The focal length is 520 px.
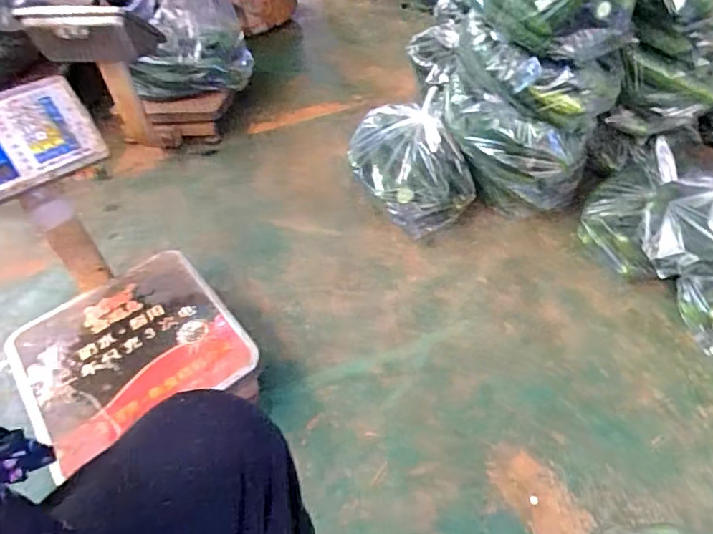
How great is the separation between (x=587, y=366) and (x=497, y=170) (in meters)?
0.407

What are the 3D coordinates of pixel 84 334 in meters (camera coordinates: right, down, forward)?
(-0.432, 0.103, 0.921)

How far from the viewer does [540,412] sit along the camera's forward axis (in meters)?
0.828

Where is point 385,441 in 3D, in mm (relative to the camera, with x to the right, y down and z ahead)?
(52, 267, 836)

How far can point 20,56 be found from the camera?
1.252 meters

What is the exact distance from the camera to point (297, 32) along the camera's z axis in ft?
5.981

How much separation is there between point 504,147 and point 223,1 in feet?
2.802

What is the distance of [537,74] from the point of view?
0.886 metres

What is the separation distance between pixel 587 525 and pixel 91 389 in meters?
0.743

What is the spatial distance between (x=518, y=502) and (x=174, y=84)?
1.192 metres

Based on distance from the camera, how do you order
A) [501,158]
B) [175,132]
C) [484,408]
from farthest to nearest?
[175,132], [501,158], [484,408]

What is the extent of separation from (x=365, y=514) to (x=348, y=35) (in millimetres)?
1503

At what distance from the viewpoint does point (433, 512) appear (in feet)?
2.490

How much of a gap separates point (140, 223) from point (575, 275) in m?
0.942

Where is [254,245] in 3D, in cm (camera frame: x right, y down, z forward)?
(-20.7, -5.0, 113.0)

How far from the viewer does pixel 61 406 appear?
838 mm

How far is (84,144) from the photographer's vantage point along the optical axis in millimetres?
876

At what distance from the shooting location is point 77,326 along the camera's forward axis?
929 millimetres

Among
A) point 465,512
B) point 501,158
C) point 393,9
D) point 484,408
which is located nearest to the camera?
point 465,512

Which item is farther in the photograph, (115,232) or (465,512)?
(115,232)

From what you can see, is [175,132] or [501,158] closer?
[501,158]

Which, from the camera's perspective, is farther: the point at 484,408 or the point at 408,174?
the point at 408,174

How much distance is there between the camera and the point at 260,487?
42.9cm
